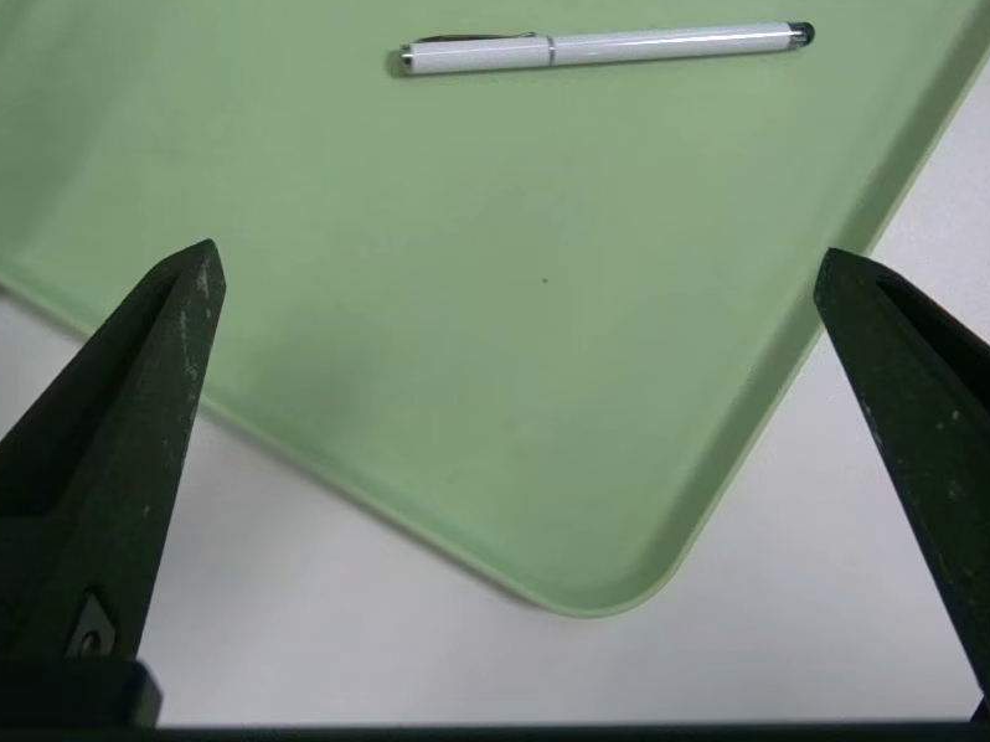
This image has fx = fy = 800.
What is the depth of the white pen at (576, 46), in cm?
26.7
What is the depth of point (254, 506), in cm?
25.1
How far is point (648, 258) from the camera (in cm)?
26.5
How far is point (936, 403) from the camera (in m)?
0.091
